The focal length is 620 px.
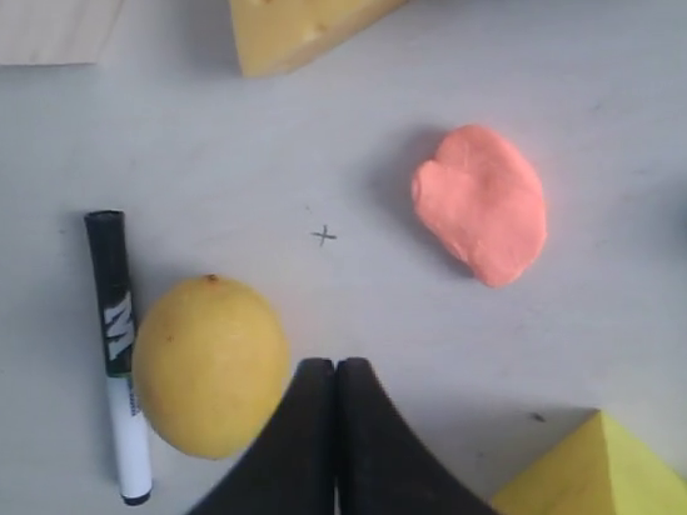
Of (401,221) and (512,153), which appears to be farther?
(401,221)

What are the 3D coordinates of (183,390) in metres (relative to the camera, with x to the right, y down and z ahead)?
(-0.057, 0.047, 0.219)

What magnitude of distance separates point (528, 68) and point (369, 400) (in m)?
0.15

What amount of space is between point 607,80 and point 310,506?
0.590ft

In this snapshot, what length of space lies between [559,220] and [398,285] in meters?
0.07

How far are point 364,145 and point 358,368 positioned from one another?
0.14 m

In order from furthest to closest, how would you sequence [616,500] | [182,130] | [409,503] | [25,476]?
[25,476]
[182,130]
[616,500]
[409,503]

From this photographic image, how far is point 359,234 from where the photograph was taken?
9.63 inches

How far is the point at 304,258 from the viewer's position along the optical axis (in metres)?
0.26

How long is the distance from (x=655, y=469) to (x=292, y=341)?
144 mm

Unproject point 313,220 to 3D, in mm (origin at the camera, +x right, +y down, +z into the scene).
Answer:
(-12, -15, 249)

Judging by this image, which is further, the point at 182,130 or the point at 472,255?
the point at 182,130

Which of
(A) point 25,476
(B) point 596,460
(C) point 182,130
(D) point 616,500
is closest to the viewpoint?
(D) point 616,500

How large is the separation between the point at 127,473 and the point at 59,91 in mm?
183

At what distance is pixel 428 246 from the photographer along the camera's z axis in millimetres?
237

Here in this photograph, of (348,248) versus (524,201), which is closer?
(524,201)

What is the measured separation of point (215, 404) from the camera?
0.22 metres

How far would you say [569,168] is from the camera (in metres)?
0.21

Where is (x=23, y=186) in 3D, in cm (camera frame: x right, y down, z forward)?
(-15.2, -3.4, 29.1)

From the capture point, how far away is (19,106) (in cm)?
27.8

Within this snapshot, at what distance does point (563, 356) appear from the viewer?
0.23 metres

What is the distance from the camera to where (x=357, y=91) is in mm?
228

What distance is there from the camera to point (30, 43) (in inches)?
8.52
